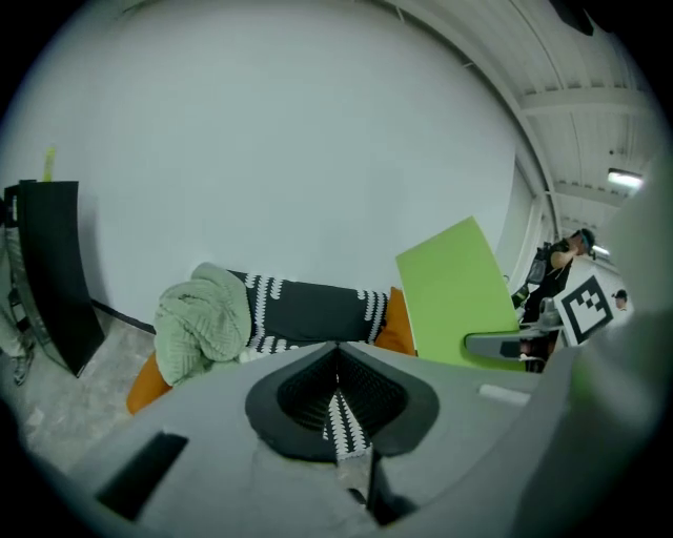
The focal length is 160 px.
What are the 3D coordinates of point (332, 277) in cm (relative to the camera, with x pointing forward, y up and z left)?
(87.7, -7.1, 2.1)

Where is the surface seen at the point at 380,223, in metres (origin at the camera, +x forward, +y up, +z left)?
(0.857, 0.236, -0.244)

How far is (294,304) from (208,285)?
16.08 inches

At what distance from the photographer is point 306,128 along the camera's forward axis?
62.9cm

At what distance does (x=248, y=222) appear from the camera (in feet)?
2.256

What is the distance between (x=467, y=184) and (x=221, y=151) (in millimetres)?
1608

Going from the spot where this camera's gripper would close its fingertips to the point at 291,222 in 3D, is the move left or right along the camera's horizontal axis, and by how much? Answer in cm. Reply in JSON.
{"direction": "left", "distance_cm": 22.6}

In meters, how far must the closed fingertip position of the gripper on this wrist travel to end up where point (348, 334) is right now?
0.866

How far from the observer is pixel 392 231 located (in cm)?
89.0

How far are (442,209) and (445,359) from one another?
107.7 centimetres

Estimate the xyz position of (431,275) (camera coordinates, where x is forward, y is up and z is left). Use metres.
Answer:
(0.234, -0.017, -0.154)

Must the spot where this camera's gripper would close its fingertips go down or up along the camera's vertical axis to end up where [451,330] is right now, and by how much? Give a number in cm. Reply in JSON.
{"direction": "down", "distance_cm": 4.2}

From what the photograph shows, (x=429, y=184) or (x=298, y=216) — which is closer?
(x=298, y=216)

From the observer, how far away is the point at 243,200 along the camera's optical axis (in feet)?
2.147

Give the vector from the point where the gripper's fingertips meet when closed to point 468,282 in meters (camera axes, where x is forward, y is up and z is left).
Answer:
(0.081, 0.029, -0.183)

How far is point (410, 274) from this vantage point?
0.263 m

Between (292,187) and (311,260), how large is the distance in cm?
37.3

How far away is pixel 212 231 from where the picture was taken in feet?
2.131

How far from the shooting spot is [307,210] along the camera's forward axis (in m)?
0.746

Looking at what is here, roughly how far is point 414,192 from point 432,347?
3.037 ft

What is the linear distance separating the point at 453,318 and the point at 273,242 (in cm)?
75.4

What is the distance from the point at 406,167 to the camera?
80.3 cm

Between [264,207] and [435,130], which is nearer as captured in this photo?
[264,207]

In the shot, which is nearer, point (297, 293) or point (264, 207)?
point (264, 207)

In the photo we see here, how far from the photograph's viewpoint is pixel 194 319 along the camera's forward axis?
1.239ft
